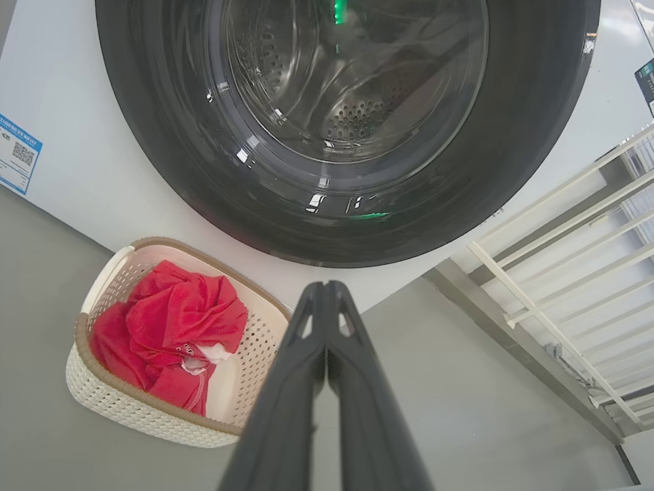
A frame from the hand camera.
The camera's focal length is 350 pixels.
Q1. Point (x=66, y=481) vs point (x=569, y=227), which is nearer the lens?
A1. Point (x=66, y=481).

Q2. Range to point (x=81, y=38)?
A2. Approximately 13.9 in.

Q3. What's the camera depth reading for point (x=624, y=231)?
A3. Approximately 56.3 in.

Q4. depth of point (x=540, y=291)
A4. Approximately 67.2 in.

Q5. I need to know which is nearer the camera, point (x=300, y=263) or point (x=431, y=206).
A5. Point (x=431, y=206).

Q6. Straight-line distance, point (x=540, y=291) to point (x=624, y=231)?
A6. Approximately 17.5 in.

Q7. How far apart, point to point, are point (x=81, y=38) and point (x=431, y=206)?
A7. Approximately 17.1 in.

